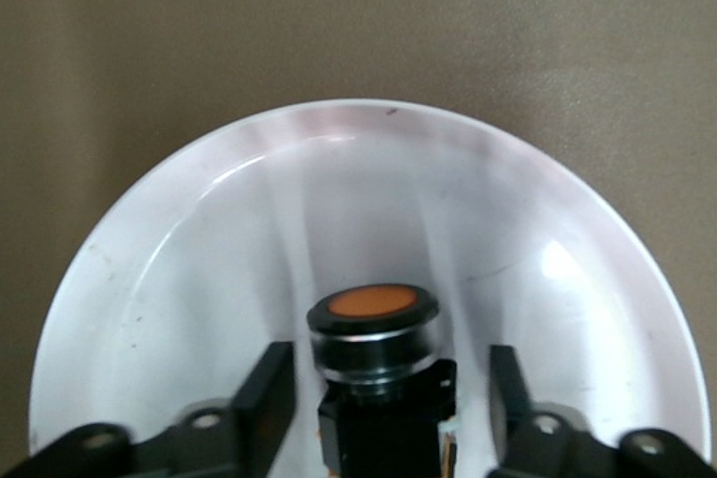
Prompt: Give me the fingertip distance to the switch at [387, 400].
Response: Distance is 1.1 inches.

